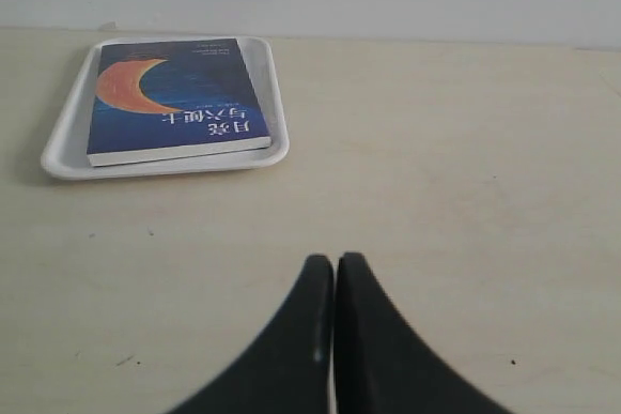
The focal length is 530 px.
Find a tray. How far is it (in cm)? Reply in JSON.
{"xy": [269, 98], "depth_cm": 53.6}
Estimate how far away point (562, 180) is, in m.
0.464
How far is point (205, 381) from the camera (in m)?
0.288
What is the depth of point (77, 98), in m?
0.507
